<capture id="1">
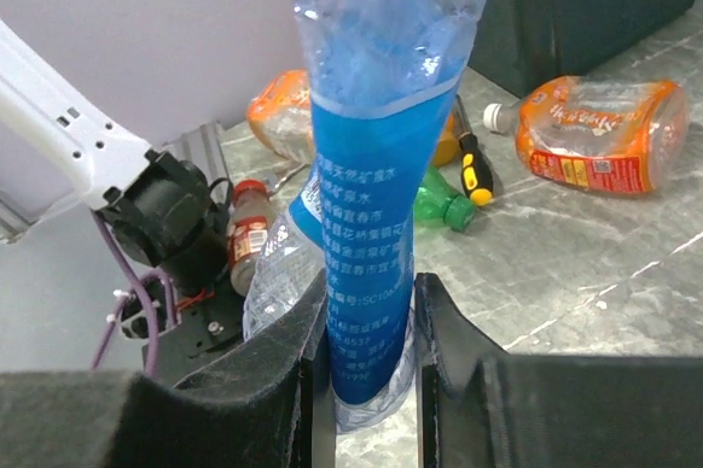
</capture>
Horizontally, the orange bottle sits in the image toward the right.
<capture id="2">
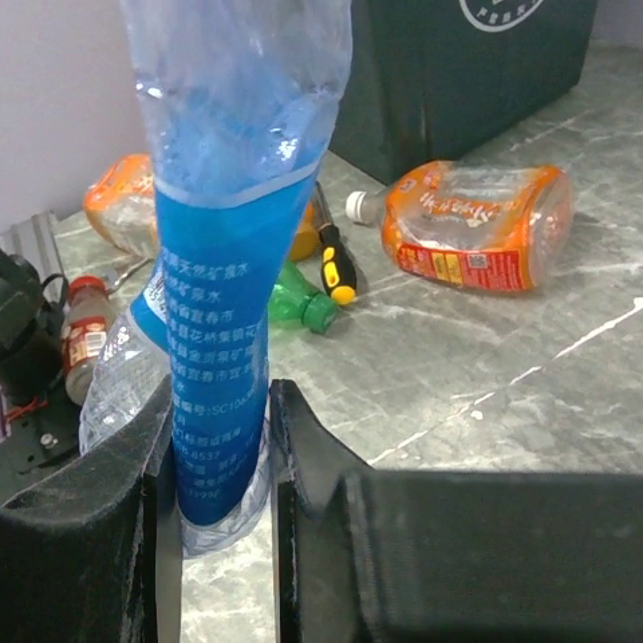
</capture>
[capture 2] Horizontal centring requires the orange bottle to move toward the left.
